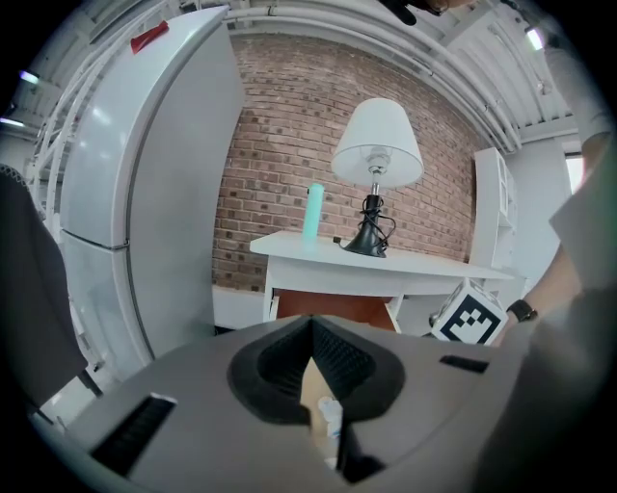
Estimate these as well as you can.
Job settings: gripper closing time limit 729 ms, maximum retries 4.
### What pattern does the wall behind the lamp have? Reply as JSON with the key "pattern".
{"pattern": "brick"}

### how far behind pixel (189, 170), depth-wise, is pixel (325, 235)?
441 mm.

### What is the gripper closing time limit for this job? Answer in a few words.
729 ms

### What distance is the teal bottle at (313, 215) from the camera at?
586 mm.

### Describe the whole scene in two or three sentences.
A gripper points toward a white desk standing against a wall, with a lamp and a teal cylindrical item on top and an open drawer below. A tall pale fridge stands on the left, and pipes run along the ceiling. On the right, a person's arm is visible near a cube with a black-and-white marker.

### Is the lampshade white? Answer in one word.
Yes

